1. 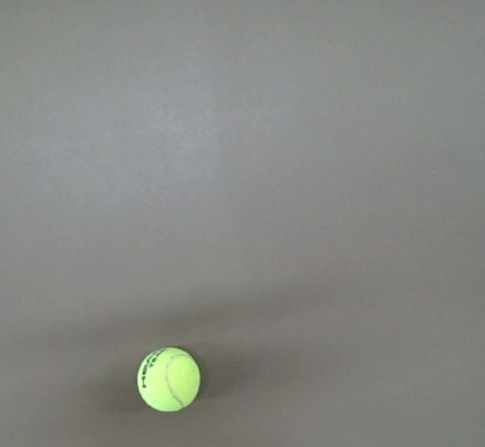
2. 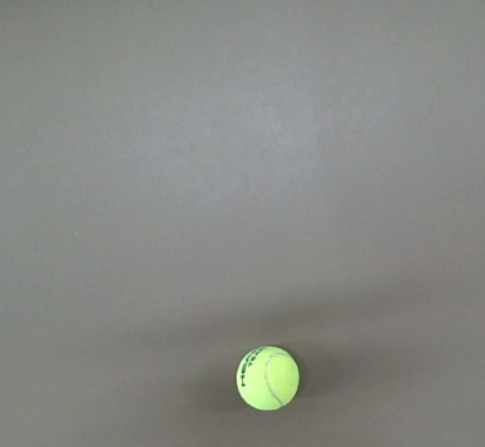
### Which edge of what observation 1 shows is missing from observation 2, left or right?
right

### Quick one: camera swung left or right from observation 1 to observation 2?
left

